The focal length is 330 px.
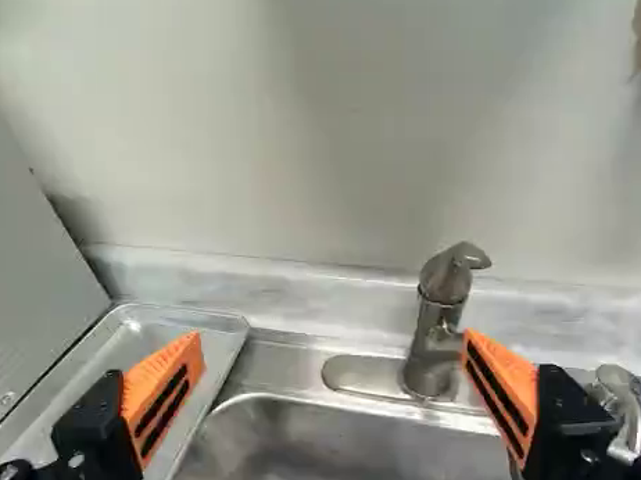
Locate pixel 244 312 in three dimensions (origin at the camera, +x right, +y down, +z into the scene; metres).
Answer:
(-0.112, 0.109, 0.482)

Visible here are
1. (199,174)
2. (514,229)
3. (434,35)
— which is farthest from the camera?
(199,174)

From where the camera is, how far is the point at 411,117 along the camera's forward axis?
1.048 ft

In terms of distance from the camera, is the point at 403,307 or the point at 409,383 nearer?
the point at 409,383

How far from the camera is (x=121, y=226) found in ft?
1.603

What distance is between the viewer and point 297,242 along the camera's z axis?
0.432 meters

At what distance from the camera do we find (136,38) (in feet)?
1.108

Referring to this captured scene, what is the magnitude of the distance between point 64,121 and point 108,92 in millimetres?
85

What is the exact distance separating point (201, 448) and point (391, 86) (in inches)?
16.44

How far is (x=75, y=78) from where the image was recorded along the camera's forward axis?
376 mm

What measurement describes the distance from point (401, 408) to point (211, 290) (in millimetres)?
304

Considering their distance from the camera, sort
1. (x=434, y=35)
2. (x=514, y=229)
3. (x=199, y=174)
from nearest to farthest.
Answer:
1. (x=434, y=35)
2. (x=514, y=229)
3. (x=199, y=174)

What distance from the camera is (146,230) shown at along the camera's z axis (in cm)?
48.1

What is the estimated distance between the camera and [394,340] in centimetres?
43.3

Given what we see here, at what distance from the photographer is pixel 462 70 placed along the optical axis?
0.947 feet

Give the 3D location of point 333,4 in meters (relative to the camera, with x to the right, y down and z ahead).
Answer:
(0.011, -0.197, 0.286)

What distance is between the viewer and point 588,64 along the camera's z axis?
0.264 meters

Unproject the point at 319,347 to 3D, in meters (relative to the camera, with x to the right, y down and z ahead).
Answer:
(-0.001, 0.145, 0.429)

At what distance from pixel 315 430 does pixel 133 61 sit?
45.5cm

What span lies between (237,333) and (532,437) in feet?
1.304

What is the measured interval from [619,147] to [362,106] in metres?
0.237

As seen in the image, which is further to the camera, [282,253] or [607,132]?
[282,253]

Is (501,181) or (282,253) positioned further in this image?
(282,253)
